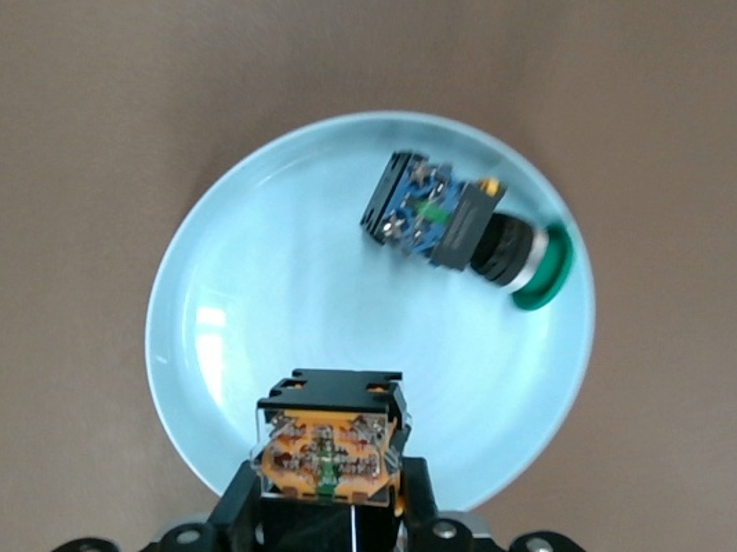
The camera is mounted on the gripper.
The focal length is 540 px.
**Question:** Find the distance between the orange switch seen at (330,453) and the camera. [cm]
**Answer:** 13.2 cm.

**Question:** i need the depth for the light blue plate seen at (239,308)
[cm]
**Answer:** 21.8 cm.

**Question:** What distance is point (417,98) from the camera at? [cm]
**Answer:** 21.1 cm.

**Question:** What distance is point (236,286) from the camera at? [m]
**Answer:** 0.215 m.

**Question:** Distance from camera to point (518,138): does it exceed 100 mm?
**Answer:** Yes.

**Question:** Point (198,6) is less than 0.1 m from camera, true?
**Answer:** No.

